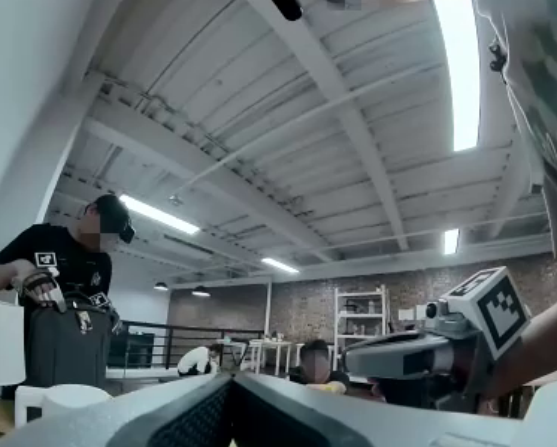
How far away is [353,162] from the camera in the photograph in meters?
2.762

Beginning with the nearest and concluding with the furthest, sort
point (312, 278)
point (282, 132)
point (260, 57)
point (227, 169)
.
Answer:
point (260, 57)
point (282, 132)
point (227, 169)
point (312, 278)

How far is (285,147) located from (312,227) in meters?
2.107

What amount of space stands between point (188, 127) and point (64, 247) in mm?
1882

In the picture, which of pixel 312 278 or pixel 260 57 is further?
pixel 312 278

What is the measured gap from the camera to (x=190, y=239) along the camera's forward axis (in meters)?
4.126

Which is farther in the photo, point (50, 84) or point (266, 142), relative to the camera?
point (266, 142)

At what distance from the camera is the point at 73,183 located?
2.662 meters

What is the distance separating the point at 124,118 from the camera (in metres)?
1.742

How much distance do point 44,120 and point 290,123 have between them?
1.798m

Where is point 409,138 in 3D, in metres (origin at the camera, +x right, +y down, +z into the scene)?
(1.397, -0.917, 2.318)

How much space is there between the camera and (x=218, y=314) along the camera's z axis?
15.814ft

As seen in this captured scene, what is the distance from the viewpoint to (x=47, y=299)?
15.58 inches

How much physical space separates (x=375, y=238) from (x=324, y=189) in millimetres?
1850

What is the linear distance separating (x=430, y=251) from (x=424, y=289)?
752 millimetres

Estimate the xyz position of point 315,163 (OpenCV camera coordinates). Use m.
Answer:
(0.459, -0.725, 2.811)

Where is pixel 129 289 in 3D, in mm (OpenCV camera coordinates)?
(-3186, 1351, 3991)

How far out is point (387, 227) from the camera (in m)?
4.176

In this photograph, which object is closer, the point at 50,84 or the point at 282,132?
the point at 50,84

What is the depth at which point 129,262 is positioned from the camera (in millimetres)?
4174

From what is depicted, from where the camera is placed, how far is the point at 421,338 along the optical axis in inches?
8.50

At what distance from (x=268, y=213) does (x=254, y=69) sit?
76.11 inches

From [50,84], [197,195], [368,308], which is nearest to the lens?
[50,84]
